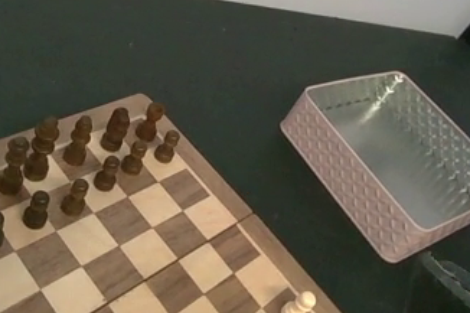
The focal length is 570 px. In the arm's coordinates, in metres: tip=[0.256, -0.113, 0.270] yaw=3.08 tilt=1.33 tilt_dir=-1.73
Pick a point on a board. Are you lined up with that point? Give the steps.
Board: at (43, 299)
Spot straight below the gripper: below the picture
Offset right in the picture ≈ 0.001 m
Offset up in the picture ≈ 0.124 m
Picture right, in the arm's axes = (cos(yaw), sin(yaw)) = (cos(3.08), sin(3.08)) = (-0.998, 0.062)
Picture up, in the arm's axes = (-sin(yaw), cos(yaw)) = (-0.062, -0.998)
Move = offset right × picture right + offset up × picture up = 0.001 × (-0.998, 0.062) + 0.124 × (-0.062, -0.998) = (-0.009, -0.124) m
Goal = tip + move = (0.256, -0.113) + (-0.009, -0.124) = (0.247, -0.237) m
Length of the move = √((-0.009)² + (-0.124)²) = 0.124 m
Lined up (within 0.02 m)? 0.124 ≥ 0.02, so no
